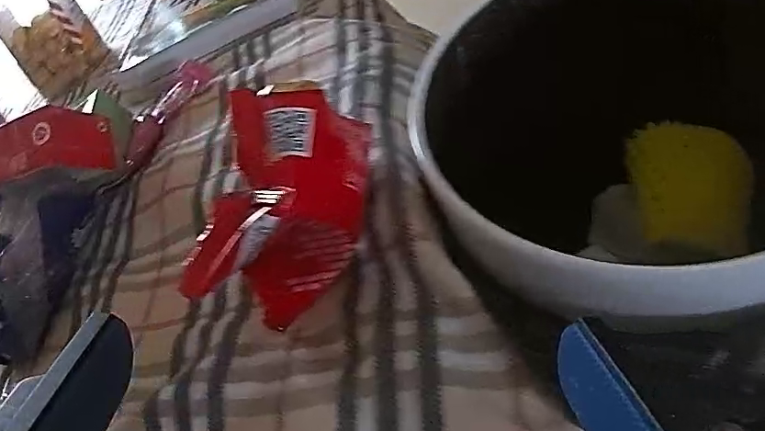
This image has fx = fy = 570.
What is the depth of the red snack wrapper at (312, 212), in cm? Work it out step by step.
True size ≈ 4.1 cm
Edge pixels: (235, 192), (361, 225)
Size in pixels = sqrt((361 - 235)^2 + (225 - 192)^2) = 130 px
Depth = focal length * true size / size in pixels = 570 * 4.1 / 130 = 18.0 cm
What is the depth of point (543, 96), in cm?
26.6
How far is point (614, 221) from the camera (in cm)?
29.3
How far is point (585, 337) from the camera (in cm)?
9.7
